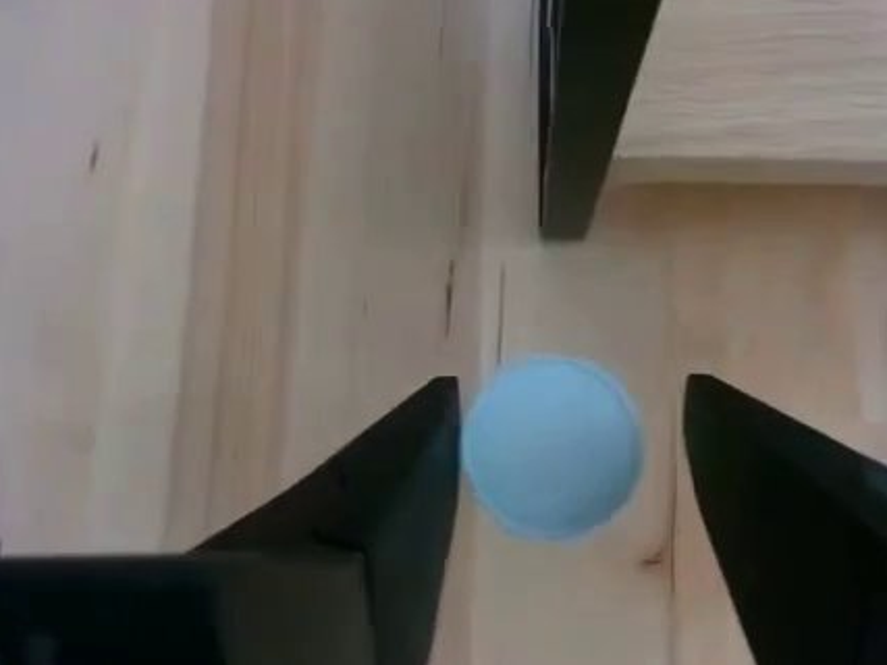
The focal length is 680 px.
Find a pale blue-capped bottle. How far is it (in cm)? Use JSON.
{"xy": [553, 447], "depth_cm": 9.5}
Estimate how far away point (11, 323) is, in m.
0.162
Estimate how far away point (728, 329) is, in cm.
16.4
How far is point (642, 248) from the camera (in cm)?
16.7
